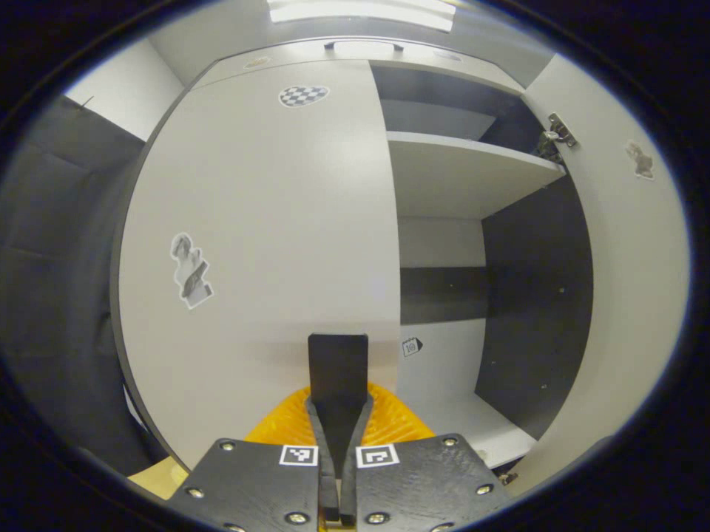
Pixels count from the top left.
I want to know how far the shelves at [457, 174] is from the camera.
0.248 meters.
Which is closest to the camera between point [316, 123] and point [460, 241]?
Point [316, 123].
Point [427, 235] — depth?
0.443 meters.
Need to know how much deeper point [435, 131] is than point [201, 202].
0.225 meters.
